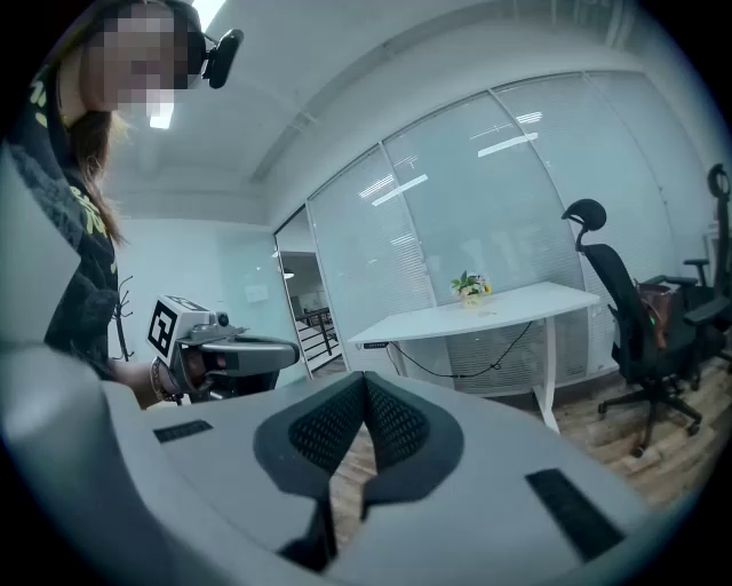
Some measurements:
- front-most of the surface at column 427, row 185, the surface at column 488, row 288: The surface at column 488, row 288
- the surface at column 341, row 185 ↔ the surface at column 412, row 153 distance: 0.80 m
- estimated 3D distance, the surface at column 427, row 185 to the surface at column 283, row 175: 2.21 m
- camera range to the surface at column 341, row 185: 1.67 m
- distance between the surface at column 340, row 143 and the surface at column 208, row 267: 2.10 m
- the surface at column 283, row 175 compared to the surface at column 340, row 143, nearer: The surface at column 340, row 143
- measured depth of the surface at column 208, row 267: 1.63 m
